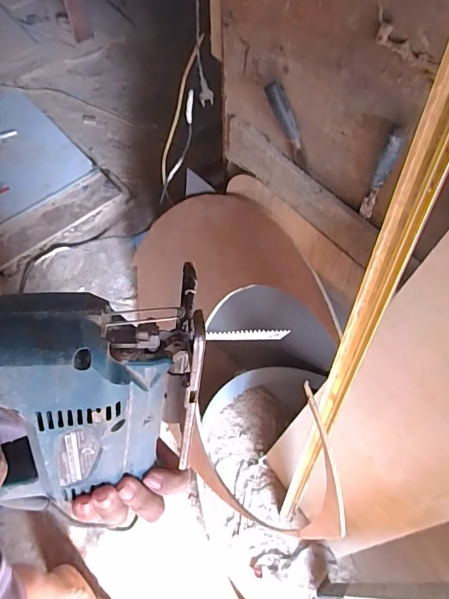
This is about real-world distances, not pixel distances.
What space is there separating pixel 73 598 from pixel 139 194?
1314 mm

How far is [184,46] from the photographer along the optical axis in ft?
7.338

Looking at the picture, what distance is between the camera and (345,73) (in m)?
0.585

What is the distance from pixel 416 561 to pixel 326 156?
2.815ft

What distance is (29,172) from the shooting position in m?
1.706

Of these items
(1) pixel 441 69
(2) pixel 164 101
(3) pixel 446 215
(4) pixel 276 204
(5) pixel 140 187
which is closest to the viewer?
(1) pixel 441 69

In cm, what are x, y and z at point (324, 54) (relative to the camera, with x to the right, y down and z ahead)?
(14.2, -34.8, 59.2)

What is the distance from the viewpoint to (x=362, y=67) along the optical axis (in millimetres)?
559

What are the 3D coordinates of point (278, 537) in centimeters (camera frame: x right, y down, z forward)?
(14.3, 62.9, 109.8)

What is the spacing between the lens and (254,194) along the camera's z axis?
945 millimetres

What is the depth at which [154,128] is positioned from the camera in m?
1.853

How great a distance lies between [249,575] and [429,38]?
3.827ft

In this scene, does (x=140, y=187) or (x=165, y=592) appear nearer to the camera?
(x=165, y=592)

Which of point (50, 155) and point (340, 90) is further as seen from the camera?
point (50, 155)

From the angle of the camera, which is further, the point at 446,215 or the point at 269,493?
the point at 269,493

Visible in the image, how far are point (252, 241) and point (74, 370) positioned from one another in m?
0.745

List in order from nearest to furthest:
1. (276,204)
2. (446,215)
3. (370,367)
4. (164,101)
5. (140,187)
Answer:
(446,215) → (370,367) → (276,204) → (140,187) → (164,101)

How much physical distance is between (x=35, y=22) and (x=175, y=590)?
8.677 feet

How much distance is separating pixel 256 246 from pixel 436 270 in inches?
17.02

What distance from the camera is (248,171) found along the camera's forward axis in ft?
2.963

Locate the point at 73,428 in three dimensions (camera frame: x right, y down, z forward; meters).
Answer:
(-0.092, 0.078, 0.253)

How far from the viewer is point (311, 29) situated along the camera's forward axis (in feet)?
1.904

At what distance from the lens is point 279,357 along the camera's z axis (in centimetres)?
117.3
